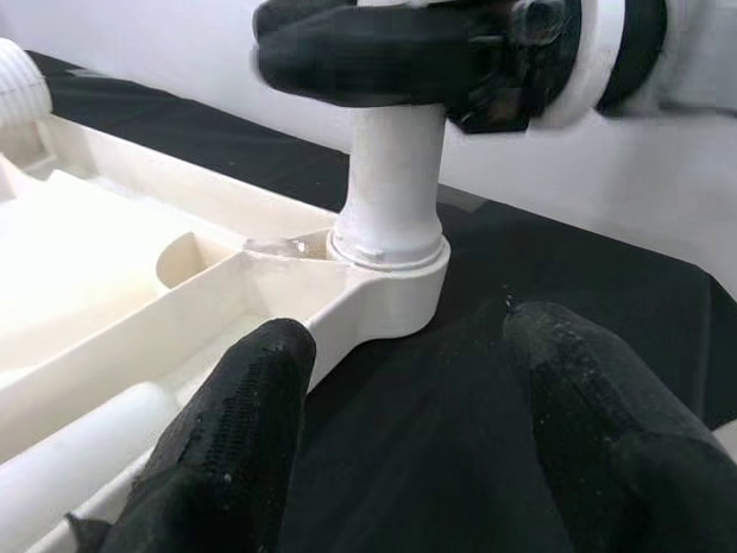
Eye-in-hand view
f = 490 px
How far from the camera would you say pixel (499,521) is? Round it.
Approximately 16 centimeters.
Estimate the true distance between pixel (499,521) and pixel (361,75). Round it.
Estimated: 15 centimeters.
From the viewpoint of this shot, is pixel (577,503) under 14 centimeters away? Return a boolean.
True
